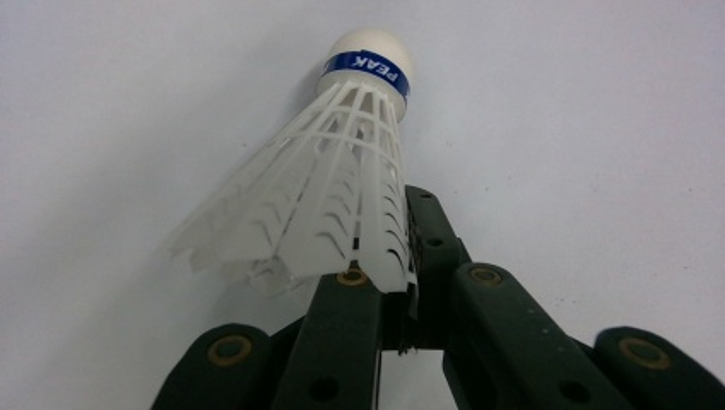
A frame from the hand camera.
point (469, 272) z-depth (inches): 2.9
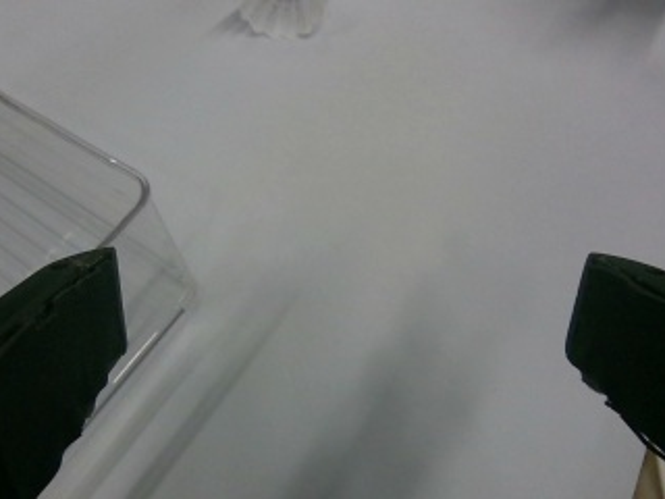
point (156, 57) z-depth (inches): 11.2
